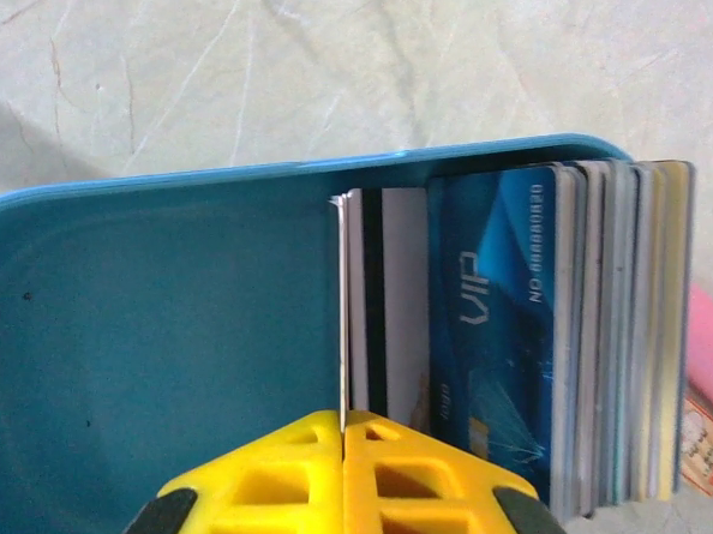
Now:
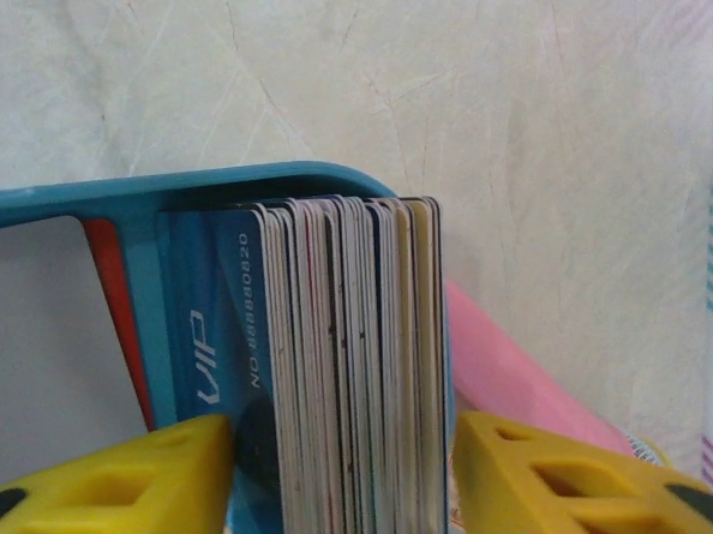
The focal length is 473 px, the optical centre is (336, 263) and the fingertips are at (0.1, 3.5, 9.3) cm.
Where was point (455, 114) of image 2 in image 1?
[675, 89]
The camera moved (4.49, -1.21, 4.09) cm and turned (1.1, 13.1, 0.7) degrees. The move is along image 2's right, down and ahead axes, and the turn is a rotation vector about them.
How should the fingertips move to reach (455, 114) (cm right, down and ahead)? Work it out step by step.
In image 1: (675, 89)
Lens distortion: small
Without the rotation = (675, 89) rotated by (-1.1, -13.1, -0.7) degrees = (529, 116)
Shift in x = 529 - 455 = 74 px
Pixels from centre = 529 - 336 = 193 px
Depth = (focal length * move right - pixels from centre * move ahead) / shift = (473 * 4.49 - 193 * 4.09) / 74 = (2123.77 - 789.37) / 74 = 1334.4 / 74 = 18.0 cm
Right of the camera = (x - centre x) * depth / focal length = (455 - 336) * 18.0 / 473 = 4.5 cm
Down from the camera = (y - centre y) * depth / focal length = (114 - 263) * 18.0 / 473 = -5.7 cm
From the fingertips = (right, down, depth) - fingertips = (4.5, -5.7, 18.0) - (0.1, 3.5, 9.3) = (4.4, -9.2, 8.7) cm
Between the fingers? no
